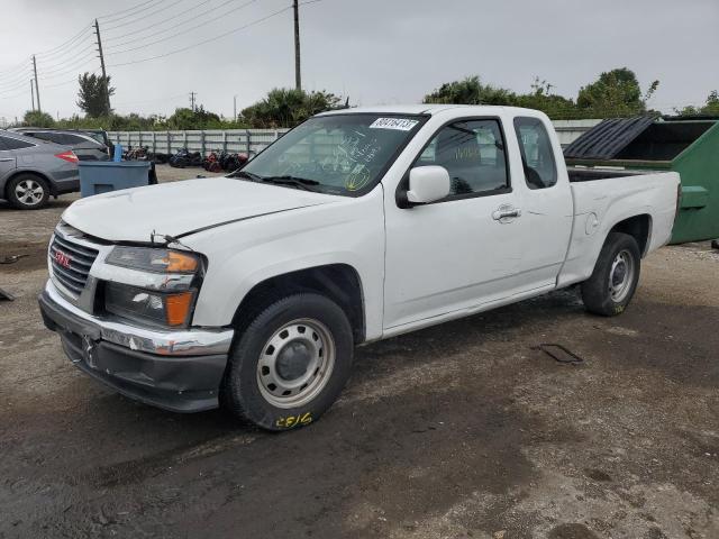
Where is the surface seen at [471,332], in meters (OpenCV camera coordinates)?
(0.94, 0.54, 5.39)

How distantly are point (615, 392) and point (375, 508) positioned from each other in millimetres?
2124

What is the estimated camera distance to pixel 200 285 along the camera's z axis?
3.04m

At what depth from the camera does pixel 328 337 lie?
11.8 ft

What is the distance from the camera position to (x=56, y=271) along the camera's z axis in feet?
12.2

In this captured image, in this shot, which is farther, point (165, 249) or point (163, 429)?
point (163, 429)

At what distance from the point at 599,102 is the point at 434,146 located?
2178 centimetres

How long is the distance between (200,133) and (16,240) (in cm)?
1924

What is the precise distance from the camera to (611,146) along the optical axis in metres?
7.81

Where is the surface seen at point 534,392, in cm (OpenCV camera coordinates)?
(115, 81, 422)

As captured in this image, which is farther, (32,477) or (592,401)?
(592,401)

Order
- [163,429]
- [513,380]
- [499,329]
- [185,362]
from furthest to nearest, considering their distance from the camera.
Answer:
[499,329]
[513,380]
[163,429]
[185,362]

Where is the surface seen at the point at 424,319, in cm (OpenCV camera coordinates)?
(42, 32, 412)

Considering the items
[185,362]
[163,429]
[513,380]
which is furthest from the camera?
[513,380]

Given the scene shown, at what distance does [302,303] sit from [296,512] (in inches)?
41.6

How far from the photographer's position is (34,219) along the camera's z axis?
11352mm

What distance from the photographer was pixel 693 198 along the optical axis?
724 cm

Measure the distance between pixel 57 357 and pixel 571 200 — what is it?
13.2 ft

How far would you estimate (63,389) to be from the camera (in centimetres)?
413

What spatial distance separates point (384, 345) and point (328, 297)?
58.4 inches

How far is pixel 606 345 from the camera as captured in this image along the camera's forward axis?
17.0 ft

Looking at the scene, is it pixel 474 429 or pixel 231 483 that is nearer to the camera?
pixel 231 483

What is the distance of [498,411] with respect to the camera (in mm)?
3922
